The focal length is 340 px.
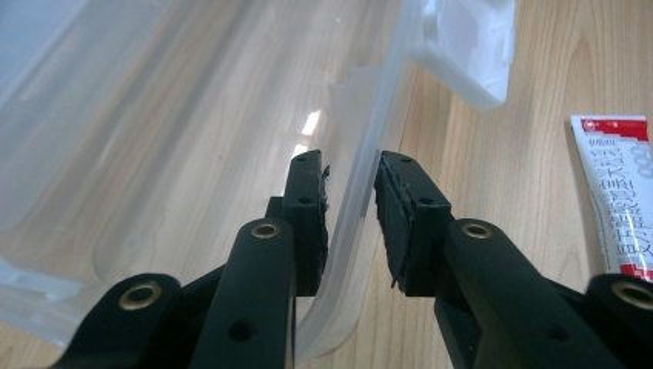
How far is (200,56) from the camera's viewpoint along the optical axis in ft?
0.909

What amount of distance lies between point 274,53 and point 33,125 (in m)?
0.215

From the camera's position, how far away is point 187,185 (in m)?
0.222

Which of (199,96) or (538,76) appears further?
(199,96)

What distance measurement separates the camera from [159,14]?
1.037ft

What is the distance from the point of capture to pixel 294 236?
0.270ft

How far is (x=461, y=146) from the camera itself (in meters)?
0.197

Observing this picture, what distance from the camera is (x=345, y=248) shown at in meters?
0.094

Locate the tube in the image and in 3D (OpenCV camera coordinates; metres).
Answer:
[615, 185], at (0.137, 0.000, 0.157)

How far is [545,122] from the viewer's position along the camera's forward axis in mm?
193

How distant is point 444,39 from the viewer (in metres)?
0.125

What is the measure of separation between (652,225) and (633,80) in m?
0.100

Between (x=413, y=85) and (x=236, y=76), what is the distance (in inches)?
5.28

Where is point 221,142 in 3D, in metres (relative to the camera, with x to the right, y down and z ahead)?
(-0.074, -0.030, 0.233)

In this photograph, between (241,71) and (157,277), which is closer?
(157,277)

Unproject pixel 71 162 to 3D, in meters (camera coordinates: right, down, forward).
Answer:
(-0.195, -0.017, 0.253)

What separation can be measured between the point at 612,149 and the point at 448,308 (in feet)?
0.513

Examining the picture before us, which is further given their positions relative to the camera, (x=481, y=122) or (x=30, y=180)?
(x=30, y=180)
